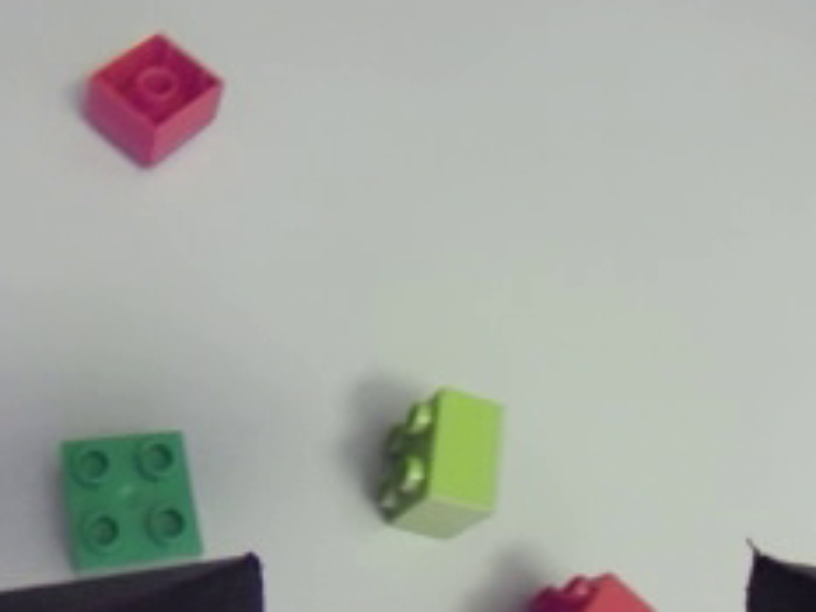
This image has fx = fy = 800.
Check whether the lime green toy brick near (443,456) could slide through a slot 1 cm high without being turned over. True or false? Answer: false
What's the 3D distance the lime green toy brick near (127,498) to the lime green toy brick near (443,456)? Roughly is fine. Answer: About 8 cm.
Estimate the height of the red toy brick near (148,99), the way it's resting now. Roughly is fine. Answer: Its top is 2 cm up.
